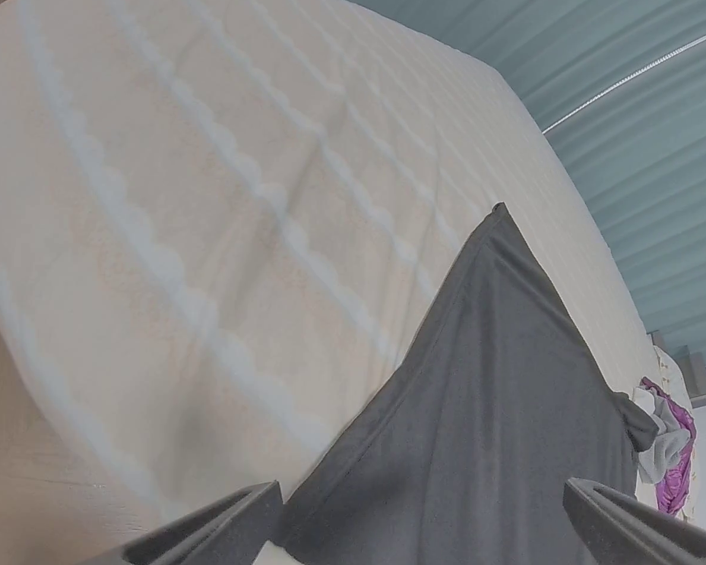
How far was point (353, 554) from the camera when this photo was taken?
0.123 m

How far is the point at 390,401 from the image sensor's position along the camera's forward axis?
180mm

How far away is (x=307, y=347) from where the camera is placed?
0.172m

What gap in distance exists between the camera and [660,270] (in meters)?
1.146

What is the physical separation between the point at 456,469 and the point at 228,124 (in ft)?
0.933

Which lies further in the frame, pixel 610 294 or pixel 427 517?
pixel 610 294

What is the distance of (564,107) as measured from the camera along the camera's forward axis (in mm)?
1181

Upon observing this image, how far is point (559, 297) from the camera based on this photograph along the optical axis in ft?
1.304

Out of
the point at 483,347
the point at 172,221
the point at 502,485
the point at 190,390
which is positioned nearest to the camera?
the point at 190,390

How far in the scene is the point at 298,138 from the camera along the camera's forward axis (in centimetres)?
23.8

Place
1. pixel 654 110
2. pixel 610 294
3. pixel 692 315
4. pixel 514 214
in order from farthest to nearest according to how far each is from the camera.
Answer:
pixel 692 315, pixel 654 110, pixel 610 294, pixel 514 214

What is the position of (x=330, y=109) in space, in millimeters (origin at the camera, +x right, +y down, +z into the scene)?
(-26, -162, 281)

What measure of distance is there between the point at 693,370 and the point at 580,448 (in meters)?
1.911

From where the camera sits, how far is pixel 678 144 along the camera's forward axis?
2.906 ft

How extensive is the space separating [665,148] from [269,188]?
1.729m

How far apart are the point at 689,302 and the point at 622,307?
3.195 feet

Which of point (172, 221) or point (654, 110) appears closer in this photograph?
point (172, 221)

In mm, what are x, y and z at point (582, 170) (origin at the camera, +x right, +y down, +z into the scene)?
(1084, -606, 1244)

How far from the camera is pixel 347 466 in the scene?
5.82 inches

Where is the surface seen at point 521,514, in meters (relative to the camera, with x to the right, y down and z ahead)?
(0.135, 0.195, 0.188)

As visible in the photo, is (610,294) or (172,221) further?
(610,294)

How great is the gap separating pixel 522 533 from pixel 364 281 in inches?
9.80

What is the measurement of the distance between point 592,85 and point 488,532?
1.737 m
